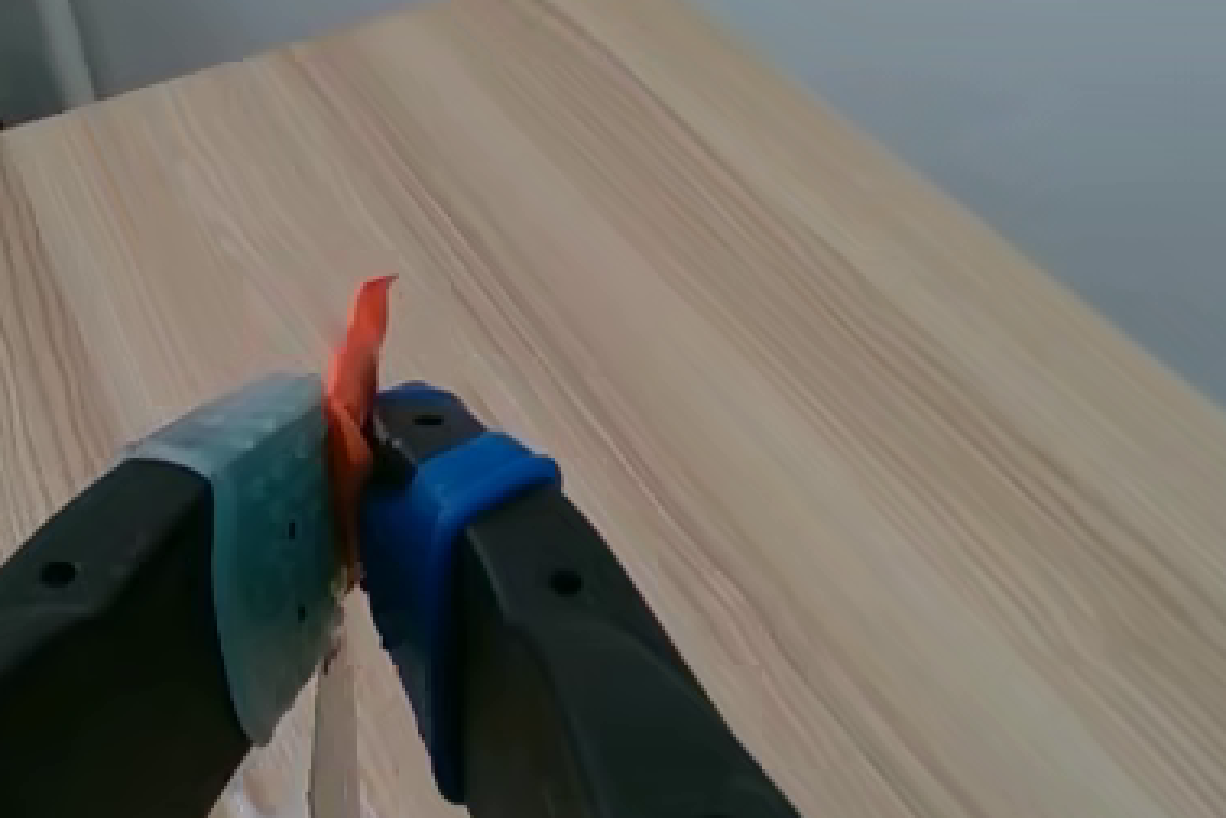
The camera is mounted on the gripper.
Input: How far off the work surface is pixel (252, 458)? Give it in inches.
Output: Its height is 12.0 inches.
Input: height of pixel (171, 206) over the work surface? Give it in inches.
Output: Its height is 0.0 inches.
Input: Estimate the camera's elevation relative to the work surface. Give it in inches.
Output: The camera is at 15.1 inches.
